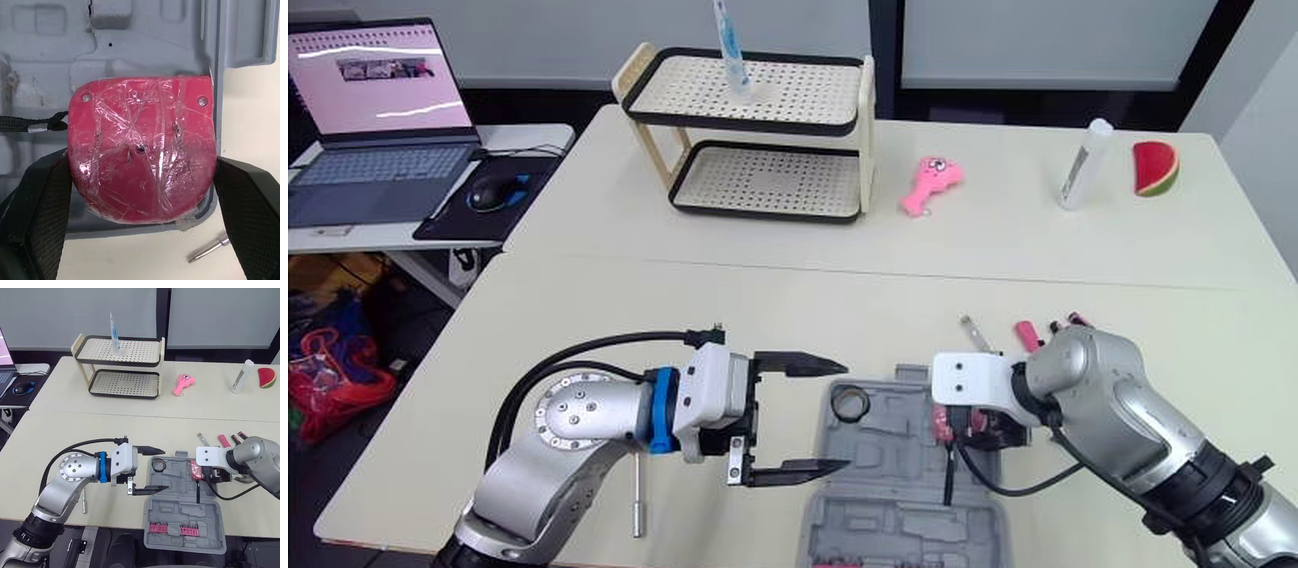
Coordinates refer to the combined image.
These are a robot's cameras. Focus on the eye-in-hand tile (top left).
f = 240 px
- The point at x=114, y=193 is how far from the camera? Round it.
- About 3 inches.
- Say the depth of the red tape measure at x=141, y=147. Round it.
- About 3 inches.
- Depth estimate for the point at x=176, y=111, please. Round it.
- About 4 inches.
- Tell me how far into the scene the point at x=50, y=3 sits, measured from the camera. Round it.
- About 4 inches.
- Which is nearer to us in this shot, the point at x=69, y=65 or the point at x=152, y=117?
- The point at x=152, y=117.
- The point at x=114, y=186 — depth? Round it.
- About 3 inches.
